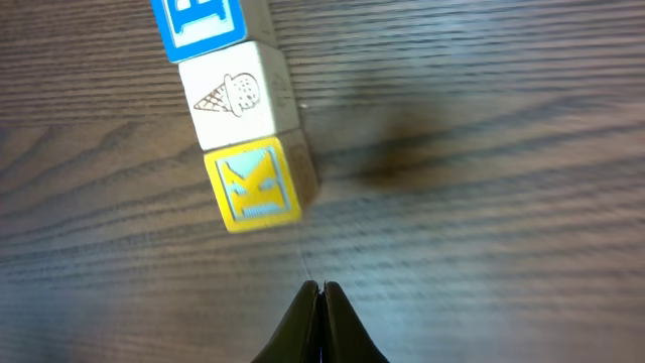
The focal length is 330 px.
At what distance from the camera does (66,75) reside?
156 mm

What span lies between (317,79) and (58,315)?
0.207 metres

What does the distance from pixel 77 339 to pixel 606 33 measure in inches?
11.62

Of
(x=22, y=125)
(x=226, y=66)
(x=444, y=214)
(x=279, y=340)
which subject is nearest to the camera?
(x=279, y=340)

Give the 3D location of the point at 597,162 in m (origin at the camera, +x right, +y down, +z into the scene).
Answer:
(0.100, -0.006, 0.117)

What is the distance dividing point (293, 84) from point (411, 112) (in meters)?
0.049

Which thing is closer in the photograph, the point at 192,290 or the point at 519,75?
the point at 519,75

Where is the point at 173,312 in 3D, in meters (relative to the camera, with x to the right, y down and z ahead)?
(-0.078, 0.071, 0.175)

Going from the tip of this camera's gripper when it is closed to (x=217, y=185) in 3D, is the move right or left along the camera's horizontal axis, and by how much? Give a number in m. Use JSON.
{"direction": "left", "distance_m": 0.037}

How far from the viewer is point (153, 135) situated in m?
0.153

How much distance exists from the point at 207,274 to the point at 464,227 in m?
0.124

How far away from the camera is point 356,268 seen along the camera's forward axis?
0.481 feet

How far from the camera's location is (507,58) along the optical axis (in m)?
0.116

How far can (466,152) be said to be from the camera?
12.6cm

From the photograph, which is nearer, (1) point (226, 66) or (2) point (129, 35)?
(1) point (226, 66)

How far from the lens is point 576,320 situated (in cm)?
13.1

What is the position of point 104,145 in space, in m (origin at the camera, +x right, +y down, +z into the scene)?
(-0.106, -0.017, 0.160)

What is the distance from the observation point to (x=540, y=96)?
4.57 inches

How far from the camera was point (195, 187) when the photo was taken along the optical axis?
0.155 m

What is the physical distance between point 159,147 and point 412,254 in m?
0.126

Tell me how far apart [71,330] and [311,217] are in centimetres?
17.1

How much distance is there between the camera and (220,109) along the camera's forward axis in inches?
4.41

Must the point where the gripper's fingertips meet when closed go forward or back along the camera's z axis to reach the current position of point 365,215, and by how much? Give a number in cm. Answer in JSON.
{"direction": "forward", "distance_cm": 4.6}

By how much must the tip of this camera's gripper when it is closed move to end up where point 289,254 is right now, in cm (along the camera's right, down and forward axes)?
(-1.4, 0.0, 5.7)

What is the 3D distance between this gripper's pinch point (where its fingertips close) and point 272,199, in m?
0.040

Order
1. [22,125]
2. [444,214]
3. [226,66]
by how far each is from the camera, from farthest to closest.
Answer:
[22,125]
[444,214]
[226,66]

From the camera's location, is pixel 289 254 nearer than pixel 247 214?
No
